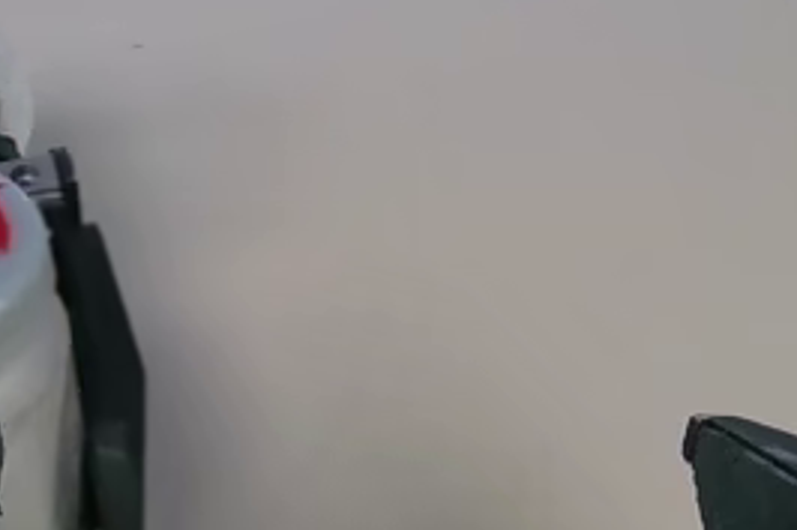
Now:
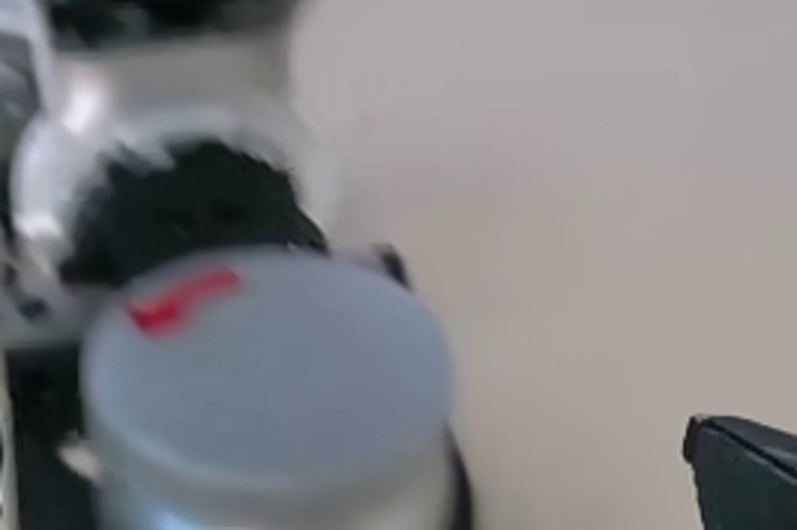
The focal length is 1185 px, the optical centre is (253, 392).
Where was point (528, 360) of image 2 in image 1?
[302, 269]
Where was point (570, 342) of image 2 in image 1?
[342, 249]
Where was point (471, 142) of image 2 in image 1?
[251, 66]
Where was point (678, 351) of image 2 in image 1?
[444, 248]
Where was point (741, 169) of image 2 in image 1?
[507, 71]
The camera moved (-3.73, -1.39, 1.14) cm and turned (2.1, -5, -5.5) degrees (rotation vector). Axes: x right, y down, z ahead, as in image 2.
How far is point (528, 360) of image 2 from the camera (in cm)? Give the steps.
Same point in image 1: (302, 269)
Lens distortion: small
Without the rotation = (302, 269) rotated by (-2.1, 5, 5.5) degrees = (415, 322)
Shift in x = 415 − 528 = -113 px
Pixels from centre = 415 − 253 = 162 px
Depth = (focal length × move right − pixels from centre × move ahead) ÷ shift = (1185 × (-3.73) − 162 × 1.14) ÷ (-113) = (-4420.05 − 184.68) ÷ (-113) = -4604.73 ÷ (-113) = 40.7 cm
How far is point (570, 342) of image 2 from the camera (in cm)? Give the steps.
Same point in image 1: (342, 249)
Lens distortion: small
Without the rotation = (342, 249) rotated by (-2.1, 5, 5.5) degrees = (458, 306)
Shift in x = 458 − 570 = -112 px
Pixels from centre = 458 − 253 = 205 px
Depth = (focal length × move right − pixels from centre × move ahead) ÷ shift = (1185 × (-3.73) − 205 × 1.14) ÷ (-112) = (-4420.05 − 233.7) ÷ (-112) = -4653.75 ÷ (-112) = 41.6 cm
